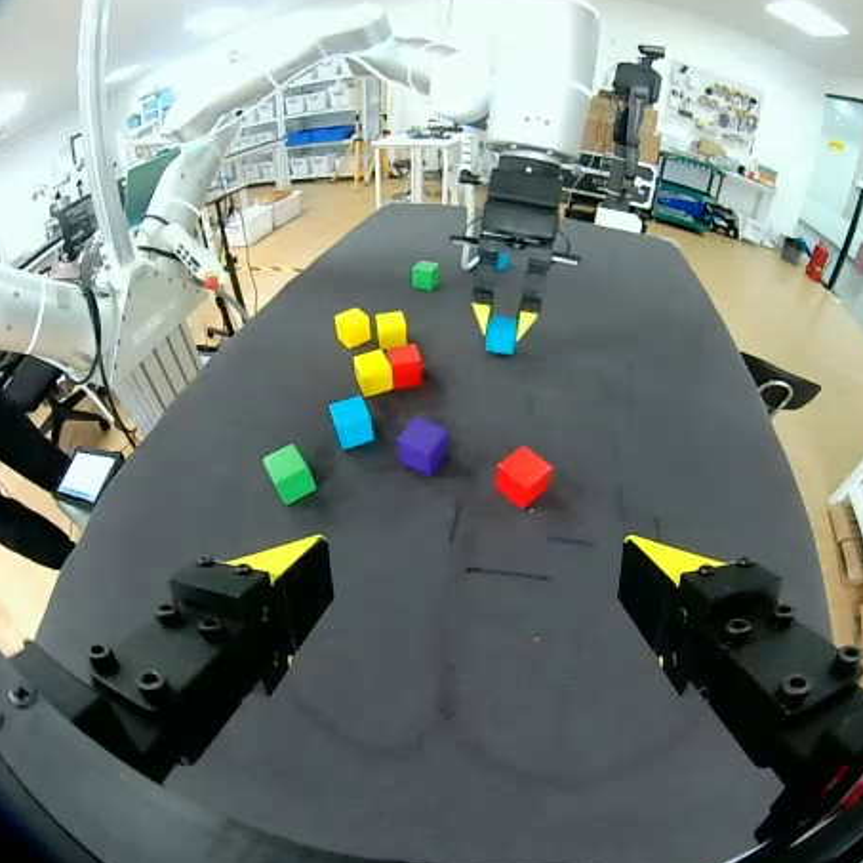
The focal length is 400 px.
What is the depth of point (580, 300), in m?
0.55
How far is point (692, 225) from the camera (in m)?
3.40
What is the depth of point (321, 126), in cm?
366.6
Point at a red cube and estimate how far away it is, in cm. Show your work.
Pixel: (521, 475)
Edges: (504, 457), (543, 496)
Span in the image = sqrt((543 - 504)^2 + (496 - 457)^2) = 55 px
Real span: about 4.2 cm
Distance = focal length * real span / span in the image = 400 * 4.2 / 55 = 30.5 cm
